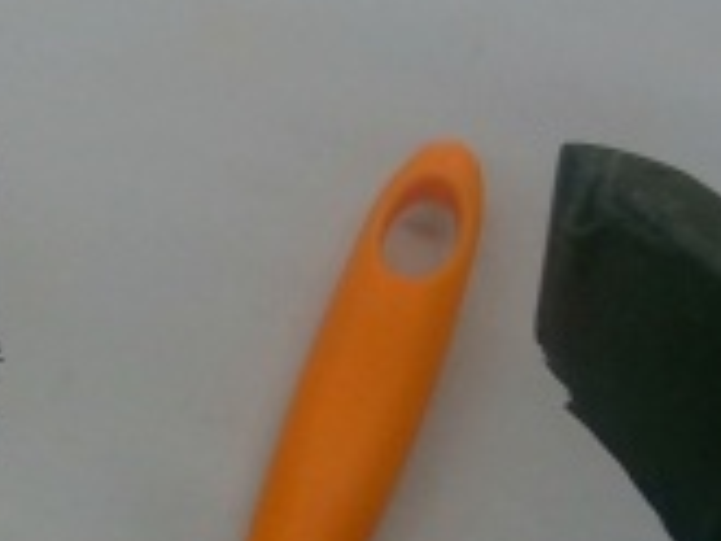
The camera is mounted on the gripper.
1. For this image, determine the depth of the surface at x=347, y=154.
about 22.3 centimeters
2. Which lies at the greater depth: the surface at x=714, y=403 or the surface at x=102, y=259?
the surface at x=102, y=259
3. Give a pixel on the handle, and its distance along the optical axis in cm.
x=369, y=399, 17.9 centimeters
